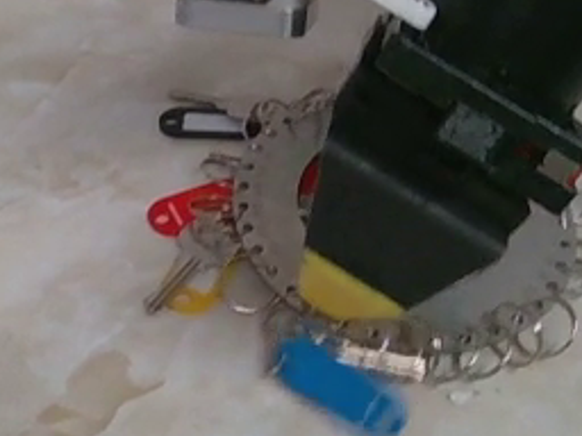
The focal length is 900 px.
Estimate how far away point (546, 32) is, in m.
0.232
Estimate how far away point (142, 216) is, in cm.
38.4
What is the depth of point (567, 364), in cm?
32.2
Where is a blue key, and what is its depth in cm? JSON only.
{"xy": [337, 387], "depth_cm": 30.3}
